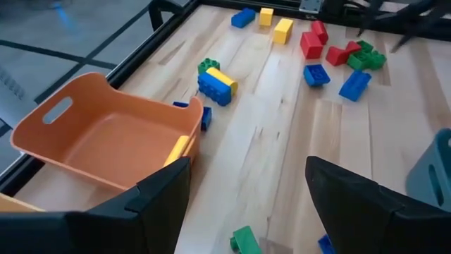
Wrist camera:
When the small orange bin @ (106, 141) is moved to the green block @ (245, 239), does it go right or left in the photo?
right

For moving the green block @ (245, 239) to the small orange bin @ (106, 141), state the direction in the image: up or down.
up

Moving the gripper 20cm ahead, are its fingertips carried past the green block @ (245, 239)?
Yes

